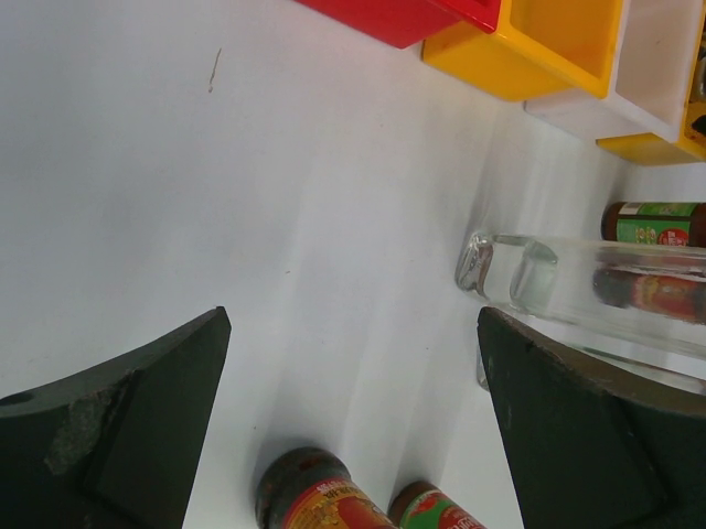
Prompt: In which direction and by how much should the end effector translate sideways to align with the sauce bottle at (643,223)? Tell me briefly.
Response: Just about 11.6 in right.

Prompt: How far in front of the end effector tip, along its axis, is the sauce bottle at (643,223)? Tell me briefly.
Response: 9.0 in along the approach axis.

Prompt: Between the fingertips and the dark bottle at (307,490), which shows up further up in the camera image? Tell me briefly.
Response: In the camera image, the fingertips appear further up.

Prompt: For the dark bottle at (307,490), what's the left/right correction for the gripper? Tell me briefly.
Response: Best guess: 1.1 in left.

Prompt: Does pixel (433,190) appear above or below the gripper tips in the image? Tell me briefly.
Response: Pixel (433,190) appears above the gripper tips in the image.

